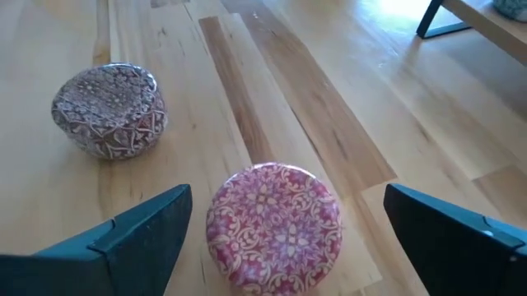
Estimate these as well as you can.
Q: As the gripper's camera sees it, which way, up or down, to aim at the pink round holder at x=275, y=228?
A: Down
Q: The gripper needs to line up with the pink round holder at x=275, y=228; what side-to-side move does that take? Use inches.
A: Left: 0.3 inches
